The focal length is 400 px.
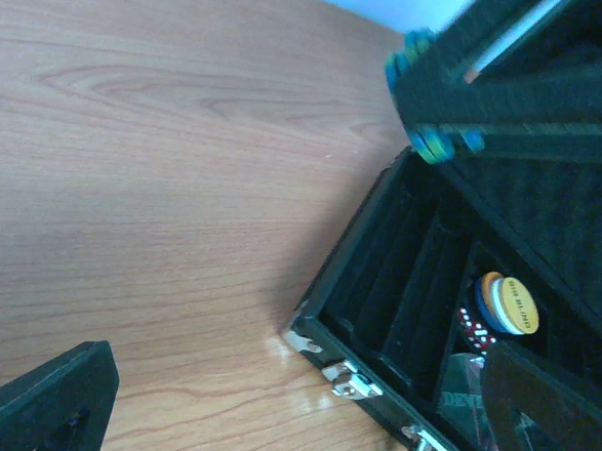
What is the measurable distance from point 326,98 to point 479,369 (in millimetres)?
262

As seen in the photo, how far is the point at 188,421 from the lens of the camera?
182mm

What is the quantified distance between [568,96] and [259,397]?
0.184 meters

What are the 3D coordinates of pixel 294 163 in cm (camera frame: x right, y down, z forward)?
(-0.5, -4.8, 31.0)

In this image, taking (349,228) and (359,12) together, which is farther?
(359,12)

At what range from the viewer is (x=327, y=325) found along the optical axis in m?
0.214

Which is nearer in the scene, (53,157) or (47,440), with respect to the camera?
(47,440)

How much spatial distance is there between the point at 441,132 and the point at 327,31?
380mm

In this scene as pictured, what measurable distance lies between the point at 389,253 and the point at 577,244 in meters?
0.185

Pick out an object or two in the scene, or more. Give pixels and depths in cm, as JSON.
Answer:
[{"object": "round disc", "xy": [510, 302], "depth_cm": 32.5}]

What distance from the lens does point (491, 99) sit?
0.104 metres

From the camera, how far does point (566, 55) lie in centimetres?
13.5

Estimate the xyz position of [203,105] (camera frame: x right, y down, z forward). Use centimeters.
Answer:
(-7.0, -8.6, 28.6)

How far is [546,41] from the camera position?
13.3cm

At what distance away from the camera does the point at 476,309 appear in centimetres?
31.4

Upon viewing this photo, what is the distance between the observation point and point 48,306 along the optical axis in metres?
0.172

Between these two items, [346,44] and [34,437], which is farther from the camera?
[346,44]

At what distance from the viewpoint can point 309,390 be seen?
0.735 feet
